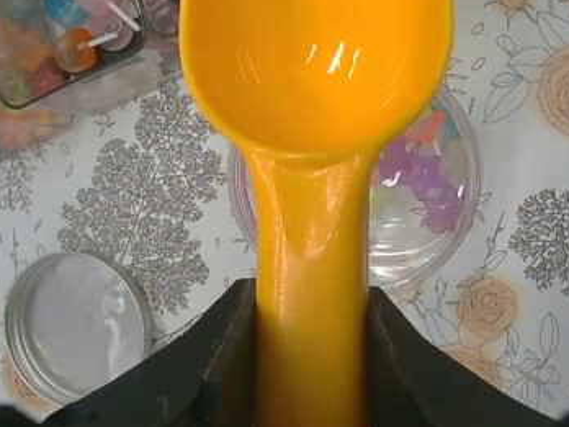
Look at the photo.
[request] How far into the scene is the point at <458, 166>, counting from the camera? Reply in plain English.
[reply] Roughly 11.5 inches from the viewpoint.
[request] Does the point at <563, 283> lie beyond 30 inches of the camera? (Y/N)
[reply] N
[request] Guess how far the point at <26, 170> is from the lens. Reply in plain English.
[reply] 14.2 inches.
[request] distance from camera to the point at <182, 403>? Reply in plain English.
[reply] Around 3.2 inches.
